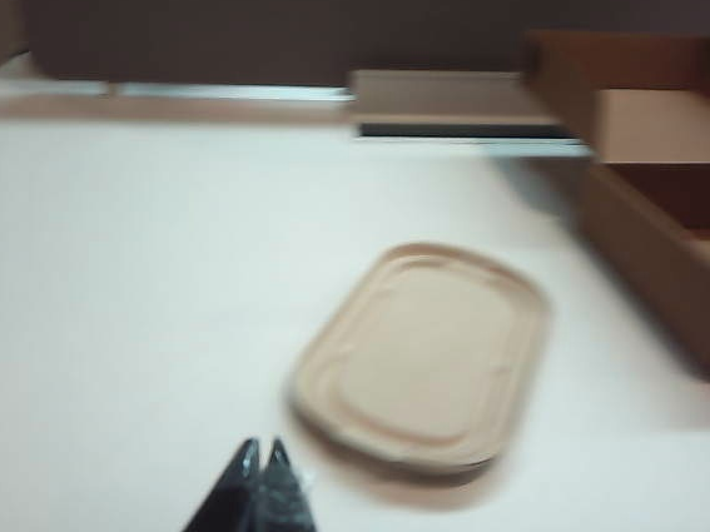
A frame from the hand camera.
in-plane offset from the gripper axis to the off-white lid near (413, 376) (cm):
right by 6.2, then down by 15.2
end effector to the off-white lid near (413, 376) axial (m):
0.183
